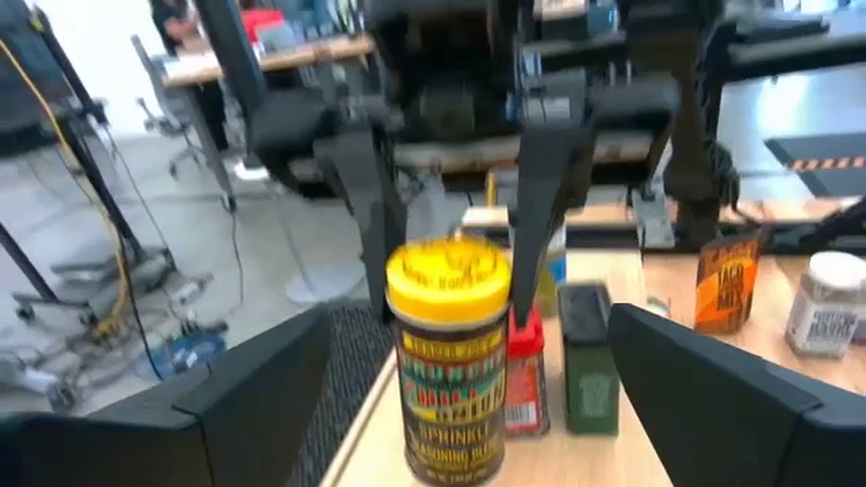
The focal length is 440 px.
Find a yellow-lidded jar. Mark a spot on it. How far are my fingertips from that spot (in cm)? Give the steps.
Where the fingertips would meet: pixel (477, 324), depth: about 11.0 cm
Yellow-lidded jar: pixel (449, 272), depth: about 16.9 cm
Ahead = object depth - fingertip depth = 16.9 - 11.0 = 5.9 cm
Right of the fingertips: about -0.5 cm
Down from the fingertips: about -1.0 cm
Straight-line distance = sqrt(ahead^2 + right^2 + down^2) = sqrt(5.9^2 + (-0.5)^2 + (-1.0)^2) = 6.0 cm
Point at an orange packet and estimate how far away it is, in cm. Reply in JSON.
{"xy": [728, 257], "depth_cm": 49.0}
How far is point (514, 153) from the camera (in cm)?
20.3
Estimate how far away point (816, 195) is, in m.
2.088
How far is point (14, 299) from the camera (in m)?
2.584
